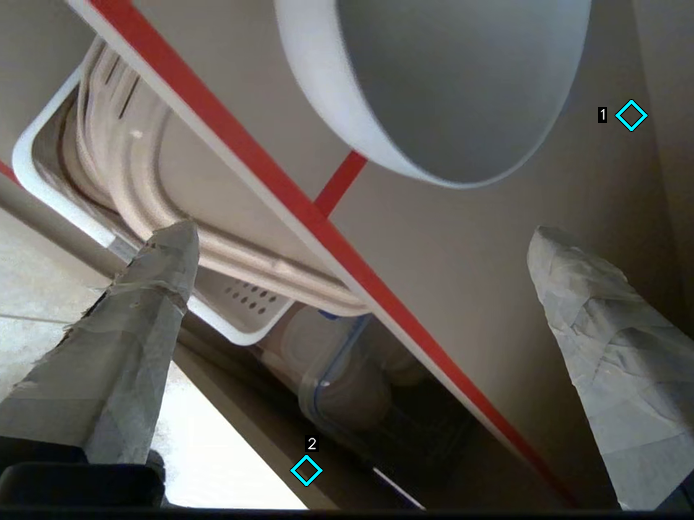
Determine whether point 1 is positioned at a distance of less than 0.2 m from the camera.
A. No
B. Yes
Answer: A
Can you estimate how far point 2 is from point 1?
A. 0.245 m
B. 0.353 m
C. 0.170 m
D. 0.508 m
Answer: B
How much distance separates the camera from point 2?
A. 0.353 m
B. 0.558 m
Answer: A
